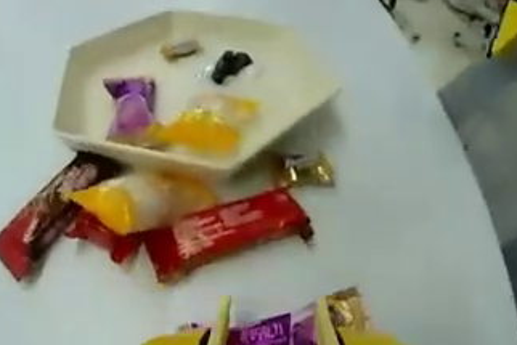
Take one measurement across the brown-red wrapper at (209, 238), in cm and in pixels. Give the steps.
Physical span ≈ 8.5 cm
Edges: (150, 257), (302, 209)
Apparent span = sqrt((302 - 150)^2 + (257 - 209)^2) = 159 px
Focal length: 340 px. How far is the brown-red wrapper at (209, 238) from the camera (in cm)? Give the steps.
Depth = focal length * physical span / apparent span = 340 * 8.5 / 159 = 18.2 cm
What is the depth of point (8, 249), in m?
0.147
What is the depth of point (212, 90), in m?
0.260
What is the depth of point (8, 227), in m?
0.154
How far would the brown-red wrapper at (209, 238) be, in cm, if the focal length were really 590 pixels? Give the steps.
Depth = focal length * physical span / apparent span = 590 * 8.5 / 159 = 31.5 cm
